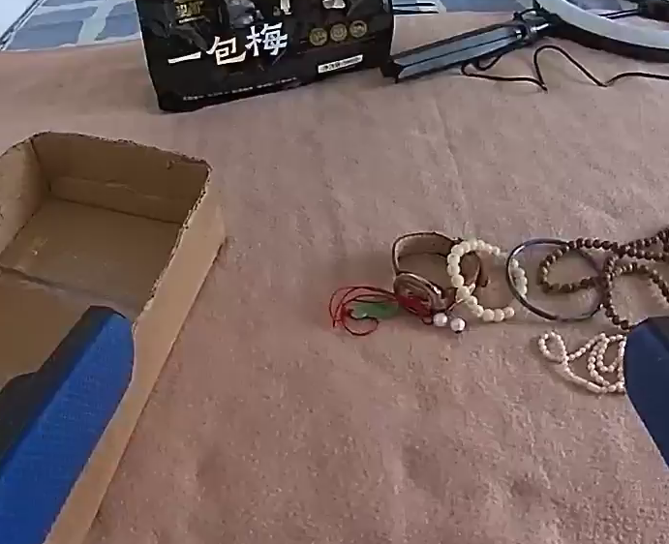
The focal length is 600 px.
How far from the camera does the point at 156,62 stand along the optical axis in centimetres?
48.5

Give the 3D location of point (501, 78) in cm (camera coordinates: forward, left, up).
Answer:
(54.7, -16.5, 18.6)

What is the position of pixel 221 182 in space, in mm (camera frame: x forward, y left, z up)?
(457, 88, 68)

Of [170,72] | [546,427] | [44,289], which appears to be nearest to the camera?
[546,427]

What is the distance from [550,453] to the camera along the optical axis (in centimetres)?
29.7

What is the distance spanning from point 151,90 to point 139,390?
0.351 meters

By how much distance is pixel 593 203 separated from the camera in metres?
0.422

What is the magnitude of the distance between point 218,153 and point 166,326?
0.656 feet

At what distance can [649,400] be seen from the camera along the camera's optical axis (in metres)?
0.100

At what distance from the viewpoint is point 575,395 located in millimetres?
319

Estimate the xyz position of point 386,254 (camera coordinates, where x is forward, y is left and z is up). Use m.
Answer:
(0.401, -0.035, 0.012)

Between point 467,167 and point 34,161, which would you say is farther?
point 467,167

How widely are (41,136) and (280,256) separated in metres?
0.199

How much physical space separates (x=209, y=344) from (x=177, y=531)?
0.391 feet

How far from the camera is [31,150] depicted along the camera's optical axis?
1.319 feet

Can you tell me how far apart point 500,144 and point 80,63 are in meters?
0.449

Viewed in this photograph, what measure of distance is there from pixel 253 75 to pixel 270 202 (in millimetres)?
157

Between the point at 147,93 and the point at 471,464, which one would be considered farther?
the point at 147,93

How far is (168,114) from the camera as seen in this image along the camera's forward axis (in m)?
0.524

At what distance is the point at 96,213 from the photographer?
424 millimetres

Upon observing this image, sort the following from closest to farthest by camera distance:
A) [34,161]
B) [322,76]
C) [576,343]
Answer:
[576,343], [34,161], [322,76]

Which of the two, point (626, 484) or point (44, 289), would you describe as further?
point (44, 289)

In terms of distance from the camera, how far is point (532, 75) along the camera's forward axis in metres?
0.550
